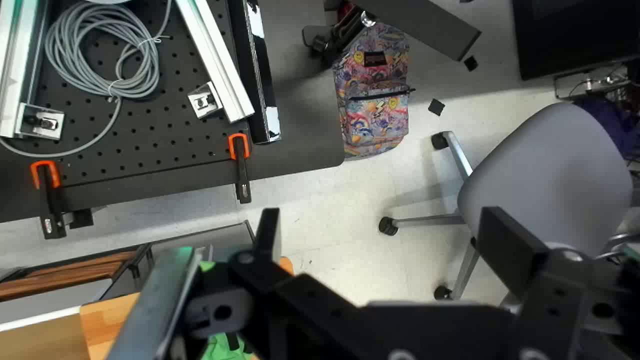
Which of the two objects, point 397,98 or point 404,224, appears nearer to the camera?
point 397,98

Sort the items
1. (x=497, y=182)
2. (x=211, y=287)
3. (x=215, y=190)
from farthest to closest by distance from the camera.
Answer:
(x=215, y=190)
(x=497, y=182)
(x=211, y=287)

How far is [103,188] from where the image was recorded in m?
0.528

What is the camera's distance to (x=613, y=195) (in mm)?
981

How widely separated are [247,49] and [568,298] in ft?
1.737

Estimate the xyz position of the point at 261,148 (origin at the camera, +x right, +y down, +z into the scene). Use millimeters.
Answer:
(-93, -51, 580)

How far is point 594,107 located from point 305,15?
4.416 feet

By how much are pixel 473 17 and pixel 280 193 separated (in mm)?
1019

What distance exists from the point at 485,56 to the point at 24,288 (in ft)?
5.416

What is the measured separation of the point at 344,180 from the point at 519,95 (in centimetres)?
83.2

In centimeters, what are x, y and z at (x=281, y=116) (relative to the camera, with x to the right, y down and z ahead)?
(-6.2, -10.2, 58.6)

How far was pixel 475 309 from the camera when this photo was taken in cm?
9.5

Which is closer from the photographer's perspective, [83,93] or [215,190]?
[83,93]

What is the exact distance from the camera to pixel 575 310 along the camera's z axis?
85 millimetres

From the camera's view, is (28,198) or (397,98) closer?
(28,198)

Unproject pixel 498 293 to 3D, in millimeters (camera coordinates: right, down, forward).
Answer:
(754, 478, 1548)

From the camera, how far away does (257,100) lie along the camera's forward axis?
55.4cm

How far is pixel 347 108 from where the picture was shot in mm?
1120

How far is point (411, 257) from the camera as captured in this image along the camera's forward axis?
143.2 cm

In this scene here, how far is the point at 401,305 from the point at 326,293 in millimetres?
22

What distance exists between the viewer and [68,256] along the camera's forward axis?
1150 mm

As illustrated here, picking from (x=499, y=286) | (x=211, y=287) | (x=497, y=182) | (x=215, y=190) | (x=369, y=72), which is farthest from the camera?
(x=499, y=286)

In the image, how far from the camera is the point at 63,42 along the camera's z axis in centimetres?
50.0
